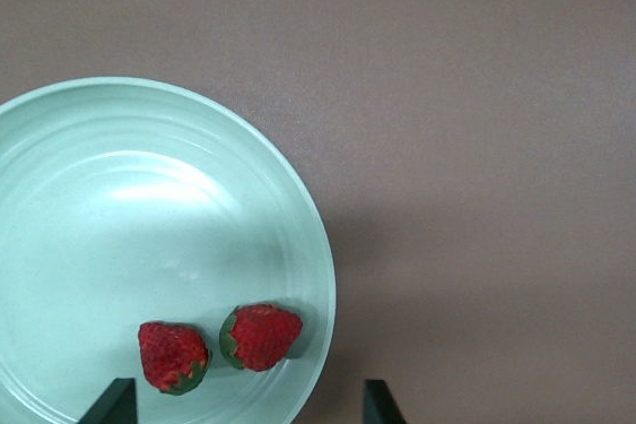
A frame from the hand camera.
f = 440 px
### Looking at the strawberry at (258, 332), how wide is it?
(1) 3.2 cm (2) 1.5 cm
(1)

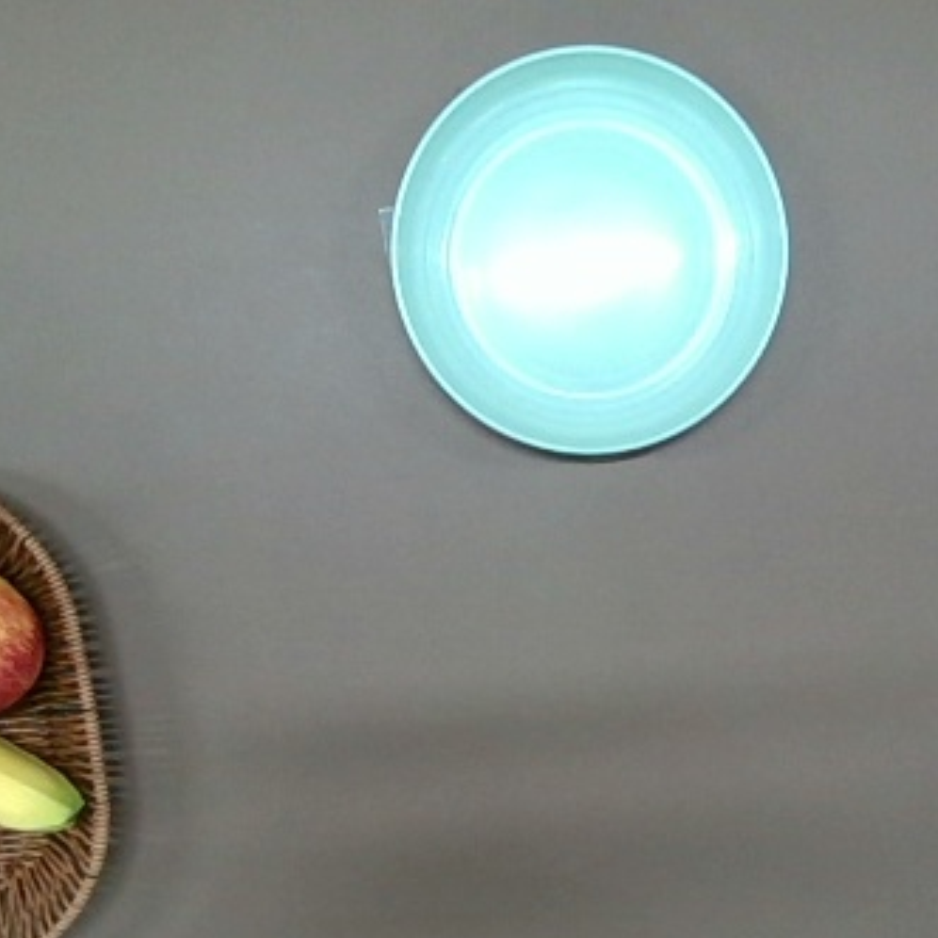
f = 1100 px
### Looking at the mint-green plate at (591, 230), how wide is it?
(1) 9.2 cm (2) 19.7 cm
(2)

